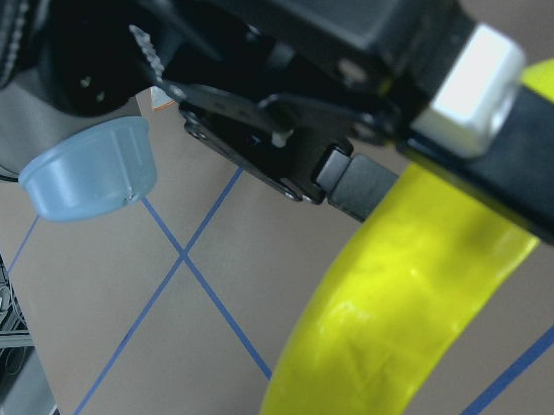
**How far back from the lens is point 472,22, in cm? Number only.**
8.0

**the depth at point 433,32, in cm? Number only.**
7.6

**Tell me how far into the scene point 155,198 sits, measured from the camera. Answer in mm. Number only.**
751

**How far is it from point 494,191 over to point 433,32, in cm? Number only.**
3.2

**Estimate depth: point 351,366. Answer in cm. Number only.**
12.4

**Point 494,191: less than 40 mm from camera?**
Nope.

